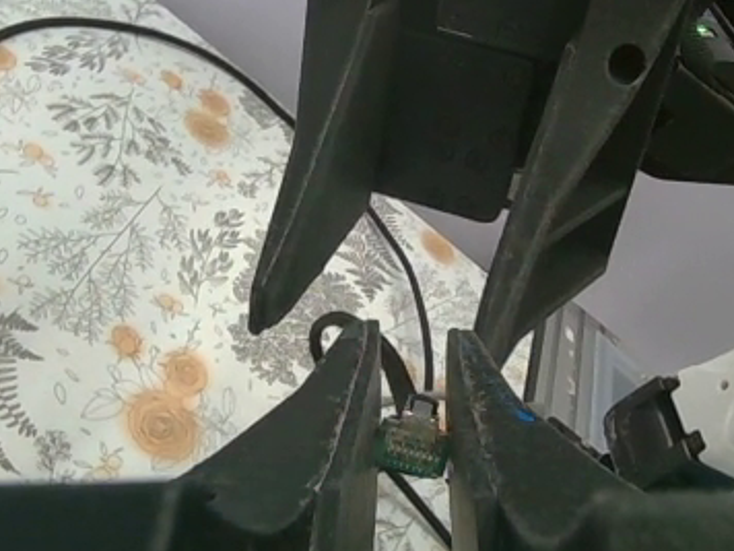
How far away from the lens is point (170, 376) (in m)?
0.484

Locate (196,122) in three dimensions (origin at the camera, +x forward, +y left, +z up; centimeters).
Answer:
(65.5, 13.6, 12.3)

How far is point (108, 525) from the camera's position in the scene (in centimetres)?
3.4

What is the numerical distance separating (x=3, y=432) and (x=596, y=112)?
13.43 inches

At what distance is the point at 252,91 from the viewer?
73.3 cm

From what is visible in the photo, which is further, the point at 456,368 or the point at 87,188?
the point at 87,188

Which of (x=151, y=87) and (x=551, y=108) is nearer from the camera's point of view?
(x=551, y=108)

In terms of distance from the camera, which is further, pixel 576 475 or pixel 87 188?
pixel 87 188

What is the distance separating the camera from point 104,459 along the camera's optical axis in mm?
426

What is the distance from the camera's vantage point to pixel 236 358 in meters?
0.524

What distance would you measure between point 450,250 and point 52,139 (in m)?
0.373

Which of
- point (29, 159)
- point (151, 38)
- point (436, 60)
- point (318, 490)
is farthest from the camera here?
point (151, 38)

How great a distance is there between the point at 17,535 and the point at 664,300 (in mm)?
849

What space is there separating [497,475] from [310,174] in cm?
10.9

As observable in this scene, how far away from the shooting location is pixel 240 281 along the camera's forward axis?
570mm

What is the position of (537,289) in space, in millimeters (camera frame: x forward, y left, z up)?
(191, -41, -3)

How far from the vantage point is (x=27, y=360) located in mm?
435

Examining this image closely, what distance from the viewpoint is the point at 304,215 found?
0.176 m

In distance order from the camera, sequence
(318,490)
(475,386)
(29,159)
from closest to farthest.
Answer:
(318,490)
(475,386)
(29,159)

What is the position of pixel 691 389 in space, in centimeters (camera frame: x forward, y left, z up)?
(52.1, -21.4, -7.5)

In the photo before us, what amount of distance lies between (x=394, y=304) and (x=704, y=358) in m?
0.386

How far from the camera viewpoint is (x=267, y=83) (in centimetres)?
78.4

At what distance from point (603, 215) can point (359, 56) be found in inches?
3.02
